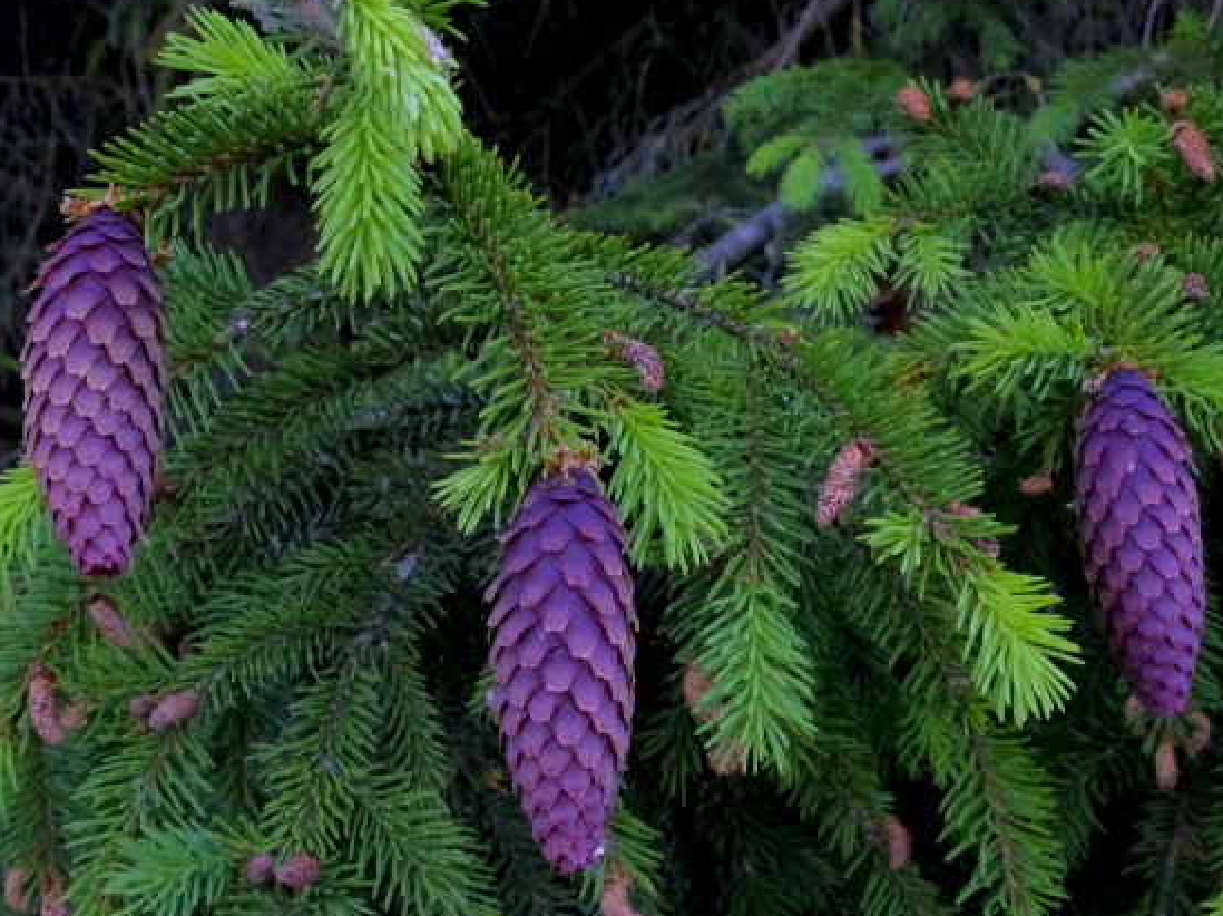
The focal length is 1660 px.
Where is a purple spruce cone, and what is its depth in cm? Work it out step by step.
Pixel: (564, 660)
Edge pixels: (560, 473), (564, 870)
Size in pixels = √((564 − 560)² + (870 − 473)²) = 397 px
Real size ≈ 10.3 cm
Depth = focal length × real size / size in pixels = 1660 × 10.3 / 397 = 43.1 cm
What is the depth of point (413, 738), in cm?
54.3
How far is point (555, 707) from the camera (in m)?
0.428
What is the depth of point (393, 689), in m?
0.542
